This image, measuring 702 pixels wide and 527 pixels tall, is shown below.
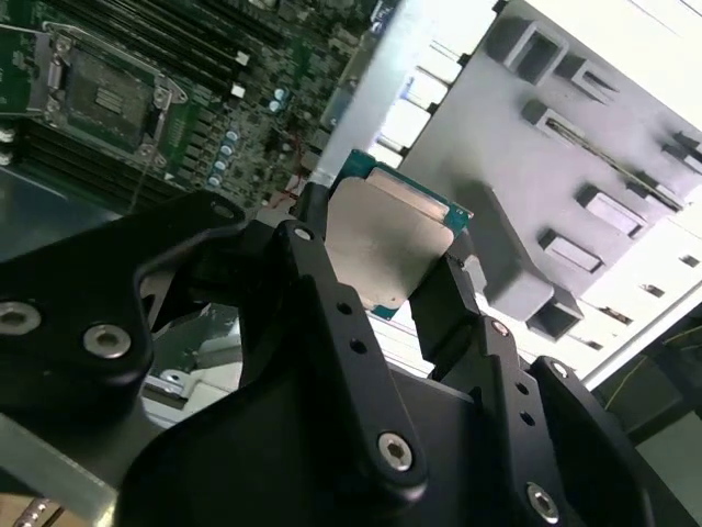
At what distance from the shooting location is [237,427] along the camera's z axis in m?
0.063

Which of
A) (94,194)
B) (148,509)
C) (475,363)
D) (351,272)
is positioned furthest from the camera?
(94,194)

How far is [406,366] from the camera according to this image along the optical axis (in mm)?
481

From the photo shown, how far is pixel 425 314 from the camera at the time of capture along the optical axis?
143 mm

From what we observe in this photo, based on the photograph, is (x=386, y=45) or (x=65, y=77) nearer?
(x=386, y=45)

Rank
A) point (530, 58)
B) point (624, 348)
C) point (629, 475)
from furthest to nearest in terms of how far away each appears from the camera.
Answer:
point (624, 348) > point (530, 58) > point (629, 475)

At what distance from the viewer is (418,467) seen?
0.200ft

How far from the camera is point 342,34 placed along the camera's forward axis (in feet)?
0.955

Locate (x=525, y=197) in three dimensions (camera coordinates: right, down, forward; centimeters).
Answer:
(14.8, -5.4, 36.2)

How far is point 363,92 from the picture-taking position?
168 mm

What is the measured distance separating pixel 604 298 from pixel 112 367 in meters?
0.459

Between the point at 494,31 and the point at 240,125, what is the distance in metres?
0.194

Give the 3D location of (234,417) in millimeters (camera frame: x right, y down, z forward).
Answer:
(-17, 23, 65)

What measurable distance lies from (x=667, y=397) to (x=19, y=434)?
2092 mm

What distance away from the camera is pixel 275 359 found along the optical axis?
9.0cm

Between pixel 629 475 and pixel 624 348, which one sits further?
pixel 624 348

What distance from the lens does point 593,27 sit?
296 millimetres

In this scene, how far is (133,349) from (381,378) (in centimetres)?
3.9

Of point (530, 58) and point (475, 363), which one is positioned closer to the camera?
point (475, 363)

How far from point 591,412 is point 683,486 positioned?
2074mm

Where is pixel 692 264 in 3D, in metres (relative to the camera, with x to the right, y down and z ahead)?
(0.318, 0.003, 0.398)

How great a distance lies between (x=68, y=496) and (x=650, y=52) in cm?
39.3

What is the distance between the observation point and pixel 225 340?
26.1cm
